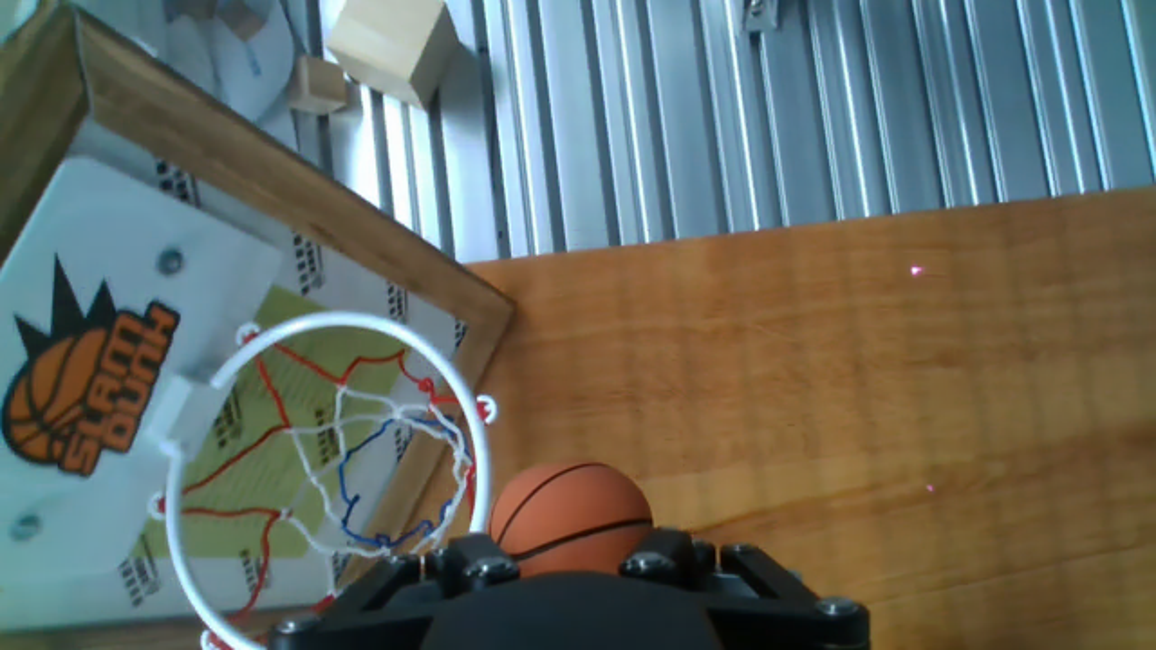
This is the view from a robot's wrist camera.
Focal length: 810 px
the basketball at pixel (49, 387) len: 46 mm
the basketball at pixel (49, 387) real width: 24 mm
